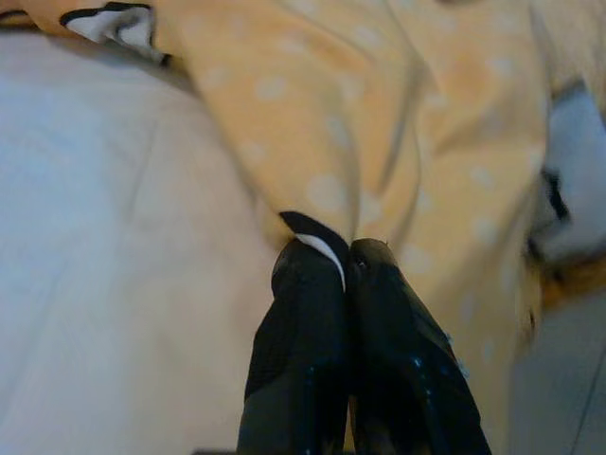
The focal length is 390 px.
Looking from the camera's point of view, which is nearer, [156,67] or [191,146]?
[191,146]

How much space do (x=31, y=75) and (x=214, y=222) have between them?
21.0 centimetres

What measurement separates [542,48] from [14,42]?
0.386 m

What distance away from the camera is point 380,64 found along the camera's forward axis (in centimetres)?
13.8

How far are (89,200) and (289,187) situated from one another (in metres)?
0.166

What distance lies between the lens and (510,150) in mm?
155

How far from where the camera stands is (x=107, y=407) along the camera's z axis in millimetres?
149

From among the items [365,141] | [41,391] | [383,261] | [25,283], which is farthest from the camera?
[25,283]

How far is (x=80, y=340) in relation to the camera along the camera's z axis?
0.534ft

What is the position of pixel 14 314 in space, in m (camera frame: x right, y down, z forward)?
(-0.128, 0.038, 0.167)

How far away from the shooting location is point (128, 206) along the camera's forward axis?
209mm

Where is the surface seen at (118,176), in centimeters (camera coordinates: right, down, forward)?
(-11.0, -3.0, 22.3)

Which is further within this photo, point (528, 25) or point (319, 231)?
point (528, 25)

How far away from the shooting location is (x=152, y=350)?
6.44 inches

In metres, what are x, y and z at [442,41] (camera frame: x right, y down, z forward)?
(0.061, -0.084, 0.174)

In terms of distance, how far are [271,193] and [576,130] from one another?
0.224 meters

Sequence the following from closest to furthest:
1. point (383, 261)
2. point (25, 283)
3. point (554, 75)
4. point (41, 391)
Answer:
point (383, 261) < point (41, 391) < point (25, 283) < point (554, 75)

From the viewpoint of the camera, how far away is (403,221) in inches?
4.61

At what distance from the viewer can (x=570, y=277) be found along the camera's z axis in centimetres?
27.0

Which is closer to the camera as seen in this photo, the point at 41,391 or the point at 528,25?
the point at 41,391

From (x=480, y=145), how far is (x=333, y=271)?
10.7cm

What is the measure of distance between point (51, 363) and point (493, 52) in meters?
0.230

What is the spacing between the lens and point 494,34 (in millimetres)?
179
